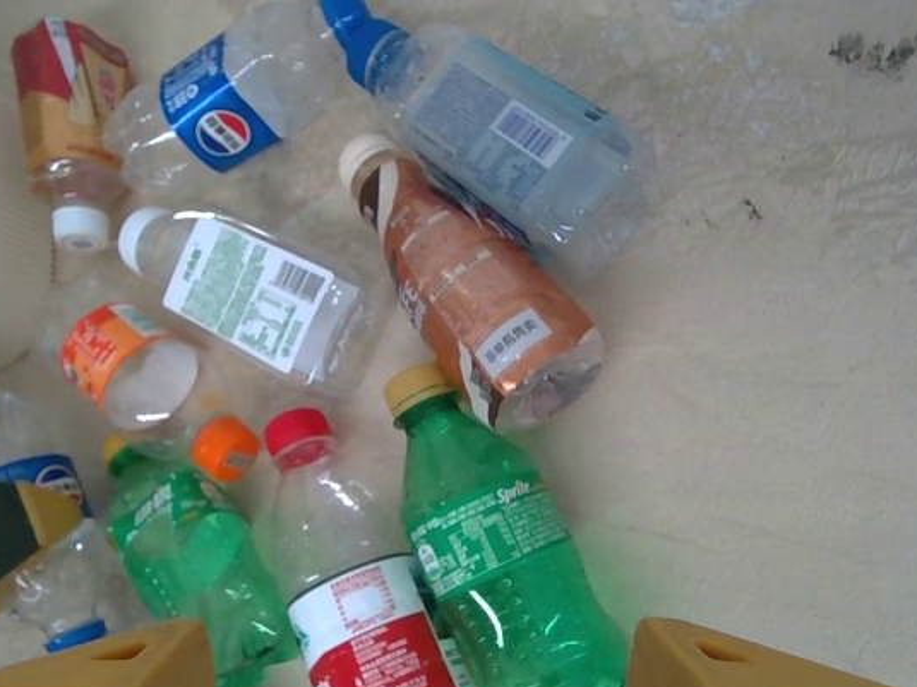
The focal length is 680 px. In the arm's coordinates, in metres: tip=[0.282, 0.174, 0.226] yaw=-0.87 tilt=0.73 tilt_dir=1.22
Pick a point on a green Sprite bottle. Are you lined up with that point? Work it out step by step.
Green Sprite bottle: pixel (515, 600)
Spot straight below the gripper: (627, 554)
Offset right in the picture: about -0.033 m
Offset up in the picture: about -0.014 m
Picture right, in the arm's axes = (cos(yaw), sin(yaw)) = (cos(-0.87), sin(-0.87)) = (0.645, -0.764)
Picture up, in the arm's axes = (-sin(yaw), cos(yaw)) = (0.764, 0.645)
Move = offset right * picture right + offset up * picture up = -0.033 * (0.645, -0.764) + (-0.014) * (0.764, 0.645) = (-0.032, 0.016) m
New position = tip + move = (0.282, 0.174) + (-0.032, 0.016) = (0.250, 0.190) m
Length of the move = sqrt((-0.032)^2 + 0.016^2) = 0.036 m
Lined up (within 0.02 m)? 0.036 >= 0.02, so no
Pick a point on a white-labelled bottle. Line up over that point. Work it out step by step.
White-labelled bottle: pixel (249, 298)
Spot straight below the gripper: (627, 554)
Offset right in the picture: about -0.168 m
Offset up in the picture: about 0.122 m
Picture right, in the arm's axes = (cos(yaw), sin(yaw)) = (cos(-0.87), sin(-0.87)) = (0.645, -0.764)
Picture up, in the arm's axes = (-sin(yaw), cos(yaw)) = (0.764, 0.645)
Move = offset right * picture right + offset up * picture up = -0.168 * (0.645, -0.764) + 0.122 * (0.764, 0.645) = (-0.015, 0.207) m
New position = tip + move = (0.282, 0.174) + (-0.015, 0.207) = (0.267, 0.381) m
Length of the move = sqrt((-0.015)^2 + 0.207^2) = 0.208 m
Lined up already (within 0.02 m)? 0.208 >= 0.02, so no
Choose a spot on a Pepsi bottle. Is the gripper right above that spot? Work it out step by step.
Pepsi bottle: pixel (225, 112)
Spot straight below the gripper: (627, 554)
Offset right in the picture: about -0.180 m
Offset up in the picture: about 0.220 m
Picture right, in the arm's axes = (cos(yaw), sin(yaw)) = (cos(-0.87), sin(-0.87)) = (0.645, -0.764)
Picture up, in the arm's axes = (-sin(yaw), cos(yaw)) = (0.764, 0.645)
Move = offset right * picture right + offset up * picture up = -0.180 * (0.645, -0.764) + 0.220 * (0.764, 0.645) = (0.052, 0.279) m
New position = tip + move = (0.282, 0.174) + (0.052, 0.279) = (0.334, 0.453) m
Length of the move = sqrt(0.052^2 + 0.279^2) = 0.284 m
Lined up (within 0.02 m)? 0.284 >= 0.02, so no
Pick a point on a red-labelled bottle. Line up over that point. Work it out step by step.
Red-labelled bottle: pixel (377, 660)
Spot straight below the gripper: (627, 554)
Offset right in the picture: about -0.085 m
Offset up in the picture: about -0.038 m
Picture right, in the arm's axes = (cos(yaw), sin(yaw)) = (cos(-0.87), sin(-0.87)) = (0.645, -0.764)
Picture up, in the arm's axes = (-sin(yaw), cos(yaw)) = (0.764, 0.645)
Move = offset right * picture right + offset up * picture up = -0.085 * (0.645, -0.764) + (-0.038) * (0.764, 0.645) = (-0.084, 0.040) m
New position = tip + move = (0.282, 0.174) + (-0.084, 0.040) = (0.198, 0.214) m
Length of the move = sqrt((-0.084)^2 + 0.040^2) = 0.093 m
Lined up already (within 0.02 m)? 0.093 >= 0.02, so no
